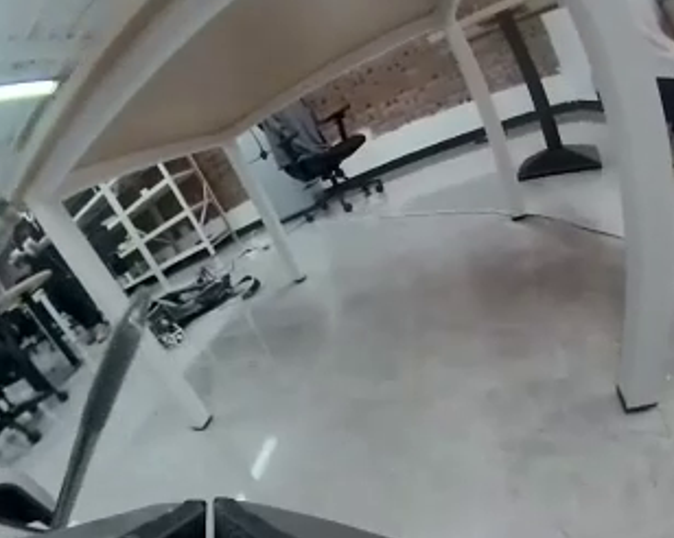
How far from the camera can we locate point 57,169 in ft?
1.477

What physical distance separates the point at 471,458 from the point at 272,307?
0.993 metres

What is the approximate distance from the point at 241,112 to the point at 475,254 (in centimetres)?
90.1

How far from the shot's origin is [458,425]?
0.537 meters

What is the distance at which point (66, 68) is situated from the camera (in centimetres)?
270.8

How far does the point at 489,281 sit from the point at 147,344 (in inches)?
34.83

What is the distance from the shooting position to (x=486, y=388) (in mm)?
592

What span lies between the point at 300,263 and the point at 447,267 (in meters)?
0.844

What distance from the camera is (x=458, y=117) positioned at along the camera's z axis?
10.446 feet

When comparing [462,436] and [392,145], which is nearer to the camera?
[462,436]

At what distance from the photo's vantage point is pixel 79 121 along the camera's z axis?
1.305 feet

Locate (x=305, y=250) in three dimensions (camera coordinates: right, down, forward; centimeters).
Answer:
(-17.9, -11.0, 197.7)

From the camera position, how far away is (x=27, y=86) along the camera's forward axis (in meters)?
2.076

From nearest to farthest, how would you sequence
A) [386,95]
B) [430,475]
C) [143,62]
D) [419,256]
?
[143,62] < [430,475] < [419,256] < [386,95]

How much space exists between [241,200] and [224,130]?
282.3cm

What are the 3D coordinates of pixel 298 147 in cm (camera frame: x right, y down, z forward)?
(-26.0, -95.6, 264.9)

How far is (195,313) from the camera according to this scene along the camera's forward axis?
163.6cm

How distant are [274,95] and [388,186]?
1646 millimetres

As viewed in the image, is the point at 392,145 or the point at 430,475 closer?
the point at 430,475

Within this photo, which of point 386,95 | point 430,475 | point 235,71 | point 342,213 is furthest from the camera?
point 386,95

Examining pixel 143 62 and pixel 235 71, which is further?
pixel 235 71

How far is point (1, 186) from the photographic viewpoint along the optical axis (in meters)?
3.419

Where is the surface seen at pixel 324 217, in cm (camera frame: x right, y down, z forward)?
(-8.3, -38.7, 260.6)
